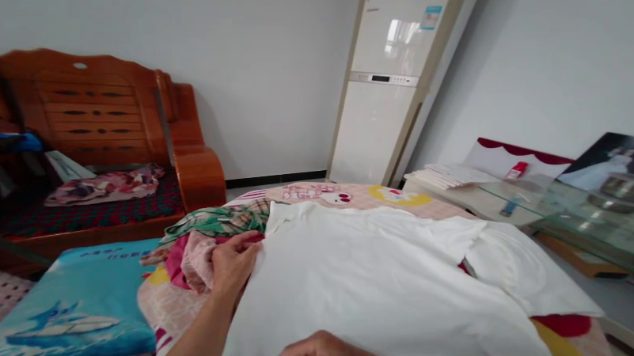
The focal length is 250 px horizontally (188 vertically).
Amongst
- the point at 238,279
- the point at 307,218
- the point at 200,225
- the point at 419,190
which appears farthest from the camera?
the point at 419,190

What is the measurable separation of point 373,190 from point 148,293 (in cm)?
72.4

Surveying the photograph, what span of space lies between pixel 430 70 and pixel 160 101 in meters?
1.30

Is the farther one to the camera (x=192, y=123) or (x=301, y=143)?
(x=301, y=143)

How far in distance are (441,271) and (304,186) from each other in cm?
53.5

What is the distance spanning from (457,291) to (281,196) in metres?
0.56

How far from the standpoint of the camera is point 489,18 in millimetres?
1197

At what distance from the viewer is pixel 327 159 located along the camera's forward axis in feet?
6.04

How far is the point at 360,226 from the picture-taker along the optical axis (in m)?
0.66

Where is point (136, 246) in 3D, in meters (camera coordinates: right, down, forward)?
(-0.466, 0.236, 0.642)

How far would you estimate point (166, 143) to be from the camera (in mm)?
1227

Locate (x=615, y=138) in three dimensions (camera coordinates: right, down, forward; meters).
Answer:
(1.174, -0.203, 0.968)

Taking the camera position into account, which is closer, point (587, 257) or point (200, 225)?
point (200, 225)

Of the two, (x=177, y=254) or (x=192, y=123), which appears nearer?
(x=177, y=254)

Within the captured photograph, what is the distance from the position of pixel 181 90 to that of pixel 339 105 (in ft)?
2.91

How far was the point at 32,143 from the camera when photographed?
38.12 inches

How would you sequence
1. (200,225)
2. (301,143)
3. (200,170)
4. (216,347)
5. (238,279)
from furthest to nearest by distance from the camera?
(301,143)
(200,170)
(200,225)
(238,279)
(216,347)

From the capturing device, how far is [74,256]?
61.0cm

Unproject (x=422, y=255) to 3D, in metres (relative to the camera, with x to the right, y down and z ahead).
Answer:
(0.240, 0.233, 0.553)

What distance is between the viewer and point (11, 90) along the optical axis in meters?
1.00

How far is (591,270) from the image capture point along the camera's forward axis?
1003mm

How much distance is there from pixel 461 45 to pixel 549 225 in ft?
3.96

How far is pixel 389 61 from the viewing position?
65.02 inches
